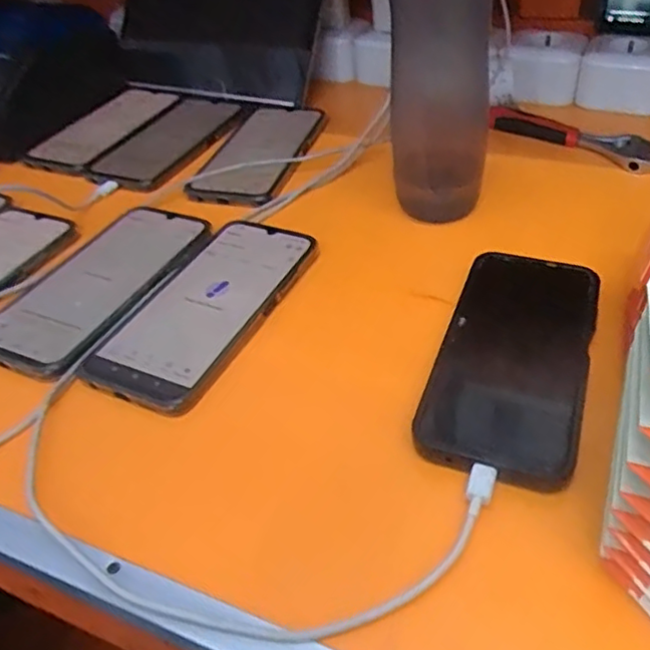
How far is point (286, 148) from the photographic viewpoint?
1.842ft

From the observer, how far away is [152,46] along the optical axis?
0.797 meters

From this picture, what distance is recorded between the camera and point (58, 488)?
0.342 meters

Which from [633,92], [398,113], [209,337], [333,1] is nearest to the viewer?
[209,337]

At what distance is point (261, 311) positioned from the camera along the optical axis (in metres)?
0.407

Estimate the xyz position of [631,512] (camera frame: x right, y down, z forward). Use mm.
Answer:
(119, 72, 240)

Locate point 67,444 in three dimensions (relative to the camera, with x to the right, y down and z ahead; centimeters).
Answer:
(-14.0, 6.4, 35.6)

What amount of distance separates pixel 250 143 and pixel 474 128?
0.231 m

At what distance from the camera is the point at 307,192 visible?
0.521 meters

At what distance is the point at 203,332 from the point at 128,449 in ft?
0.268

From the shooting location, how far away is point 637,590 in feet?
0.830

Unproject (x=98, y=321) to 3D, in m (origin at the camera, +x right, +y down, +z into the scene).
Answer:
(-0.145, -0.003, 0.413)

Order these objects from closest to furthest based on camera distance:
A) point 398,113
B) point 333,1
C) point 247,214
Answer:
1. point 398,113
2. point 247,214
3. point 333,1

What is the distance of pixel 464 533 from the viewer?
286mm

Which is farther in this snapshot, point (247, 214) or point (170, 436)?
point (247, 214)

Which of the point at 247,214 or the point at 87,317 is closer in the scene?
the point at 87,317

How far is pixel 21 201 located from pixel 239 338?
0.904 feet

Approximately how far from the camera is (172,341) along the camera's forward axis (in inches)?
15.31

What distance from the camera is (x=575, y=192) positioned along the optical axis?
0.493m

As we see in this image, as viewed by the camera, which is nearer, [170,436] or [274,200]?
[170,436]

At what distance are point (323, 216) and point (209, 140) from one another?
17.0 centimetres

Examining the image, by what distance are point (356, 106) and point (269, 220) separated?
0.972 feet

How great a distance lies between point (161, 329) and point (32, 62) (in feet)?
1.118
